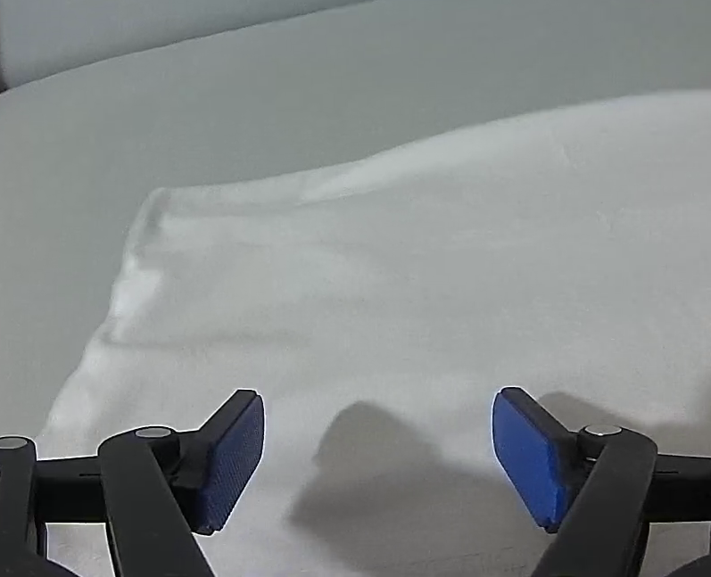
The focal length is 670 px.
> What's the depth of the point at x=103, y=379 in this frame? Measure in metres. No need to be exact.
0.23 m
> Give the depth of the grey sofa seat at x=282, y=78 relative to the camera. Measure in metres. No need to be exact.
0.43 m
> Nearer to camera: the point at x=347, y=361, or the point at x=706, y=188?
the point at x=347, y=361
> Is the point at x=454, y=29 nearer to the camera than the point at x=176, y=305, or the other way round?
the point at x=176, y=305
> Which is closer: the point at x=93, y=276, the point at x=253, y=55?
the point at x=93, y=276
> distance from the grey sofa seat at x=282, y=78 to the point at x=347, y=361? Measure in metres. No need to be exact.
0.27 m
